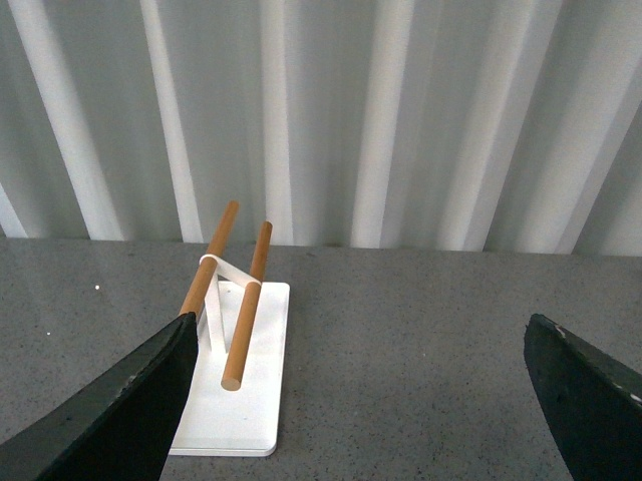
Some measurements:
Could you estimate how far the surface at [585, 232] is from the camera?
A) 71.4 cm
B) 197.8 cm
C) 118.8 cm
A
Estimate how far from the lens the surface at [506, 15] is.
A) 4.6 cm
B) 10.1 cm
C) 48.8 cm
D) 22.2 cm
C
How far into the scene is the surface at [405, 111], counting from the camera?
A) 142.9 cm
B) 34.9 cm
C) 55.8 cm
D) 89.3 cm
C
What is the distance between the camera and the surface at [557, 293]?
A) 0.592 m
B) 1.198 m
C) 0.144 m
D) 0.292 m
A
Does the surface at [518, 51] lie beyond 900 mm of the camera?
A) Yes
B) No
B
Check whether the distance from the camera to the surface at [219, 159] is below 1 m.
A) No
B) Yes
B
